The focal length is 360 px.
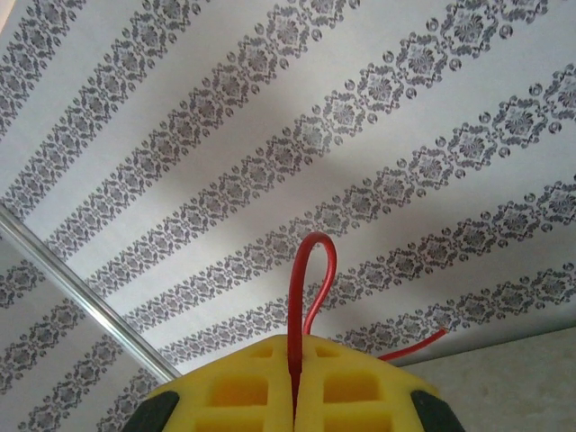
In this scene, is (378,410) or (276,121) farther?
(276,121)

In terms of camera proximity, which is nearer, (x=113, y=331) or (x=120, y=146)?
(x=120, y=146)

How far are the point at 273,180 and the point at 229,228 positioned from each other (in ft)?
0.476

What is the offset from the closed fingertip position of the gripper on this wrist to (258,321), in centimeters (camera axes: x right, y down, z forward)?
(-6.7, 19.3, 69.9)

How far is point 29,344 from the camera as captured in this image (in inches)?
30.97

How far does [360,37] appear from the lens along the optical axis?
0.452 metres

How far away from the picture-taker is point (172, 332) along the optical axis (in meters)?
0.910

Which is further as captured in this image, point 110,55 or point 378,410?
point 110,55

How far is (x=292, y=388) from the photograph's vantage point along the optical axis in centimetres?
6.6

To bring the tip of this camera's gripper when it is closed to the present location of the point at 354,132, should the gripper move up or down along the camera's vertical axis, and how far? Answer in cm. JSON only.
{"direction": "up", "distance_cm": 16.3}

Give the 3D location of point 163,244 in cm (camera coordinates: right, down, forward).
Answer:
(-26.7, 5.2, 75.7)

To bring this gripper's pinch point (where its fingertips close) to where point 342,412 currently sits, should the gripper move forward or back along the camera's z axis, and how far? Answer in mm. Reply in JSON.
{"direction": "back", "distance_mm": 33}

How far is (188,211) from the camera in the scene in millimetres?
689

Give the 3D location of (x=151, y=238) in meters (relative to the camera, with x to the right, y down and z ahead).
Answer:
(-0.293, 0.041, 0.759)

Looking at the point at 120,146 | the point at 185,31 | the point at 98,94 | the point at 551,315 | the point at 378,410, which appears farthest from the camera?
the point at 120,146

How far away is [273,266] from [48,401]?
59.3 cm

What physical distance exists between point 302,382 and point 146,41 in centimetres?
60.8

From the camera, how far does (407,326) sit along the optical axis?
0.668m

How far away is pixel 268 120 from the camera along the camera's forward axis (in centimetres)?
54.7

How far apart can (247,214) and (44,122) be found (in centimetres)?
44.0

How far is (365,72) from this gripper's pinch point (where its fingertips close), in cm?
45.5

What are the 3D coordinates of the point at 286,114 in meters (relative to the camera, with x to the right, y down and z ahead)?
(-0.002, -0.158, 0.534)

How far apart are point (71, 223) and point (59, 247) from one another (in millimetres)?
106

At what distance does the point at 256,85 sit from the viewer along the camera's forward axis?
525mm

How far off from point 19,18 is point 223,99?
1.253 ft

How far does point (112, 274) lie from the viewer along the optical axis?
33.93 inches

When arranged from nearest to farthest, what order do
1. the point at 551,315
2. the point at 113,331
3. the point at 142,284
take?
1. the point at 551,315
2. the point at 142,284
3. the point at 113,331
